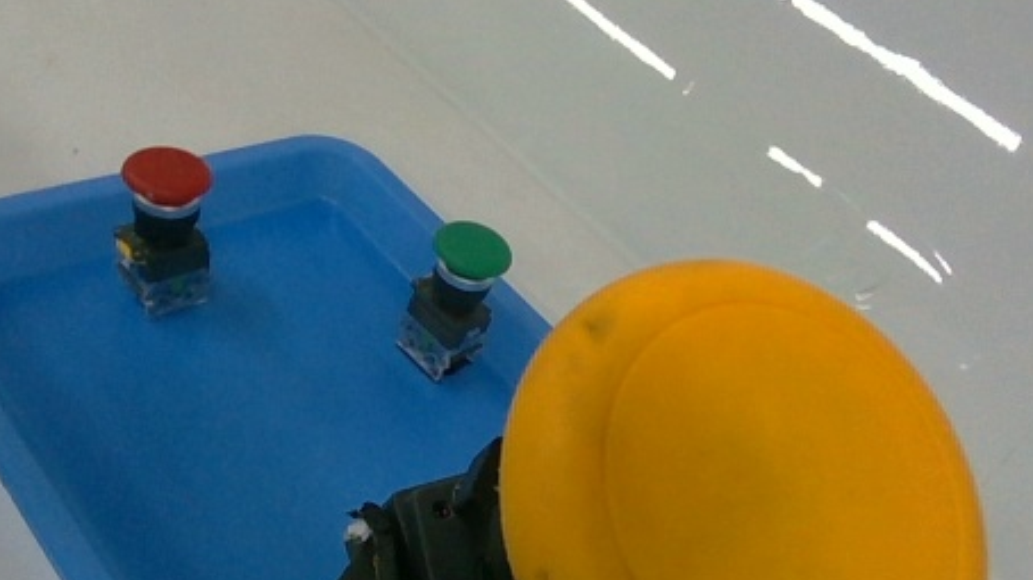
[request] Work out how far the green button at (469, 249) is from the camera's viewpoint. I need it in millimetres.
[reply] 422 mm
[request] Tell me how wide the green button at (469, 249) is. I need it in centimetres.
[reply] 3.6 cm
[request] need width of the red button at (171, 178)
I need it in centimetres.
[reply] 3.7 cm
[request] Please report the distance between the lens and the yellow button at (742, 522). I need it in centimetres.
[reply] 6.2 cm
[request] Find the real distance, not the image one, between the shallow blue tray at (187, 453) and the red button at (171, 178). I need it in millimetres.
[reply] 120 mm
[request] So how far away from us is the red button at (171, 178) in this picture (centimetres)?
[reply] 39.4 cm
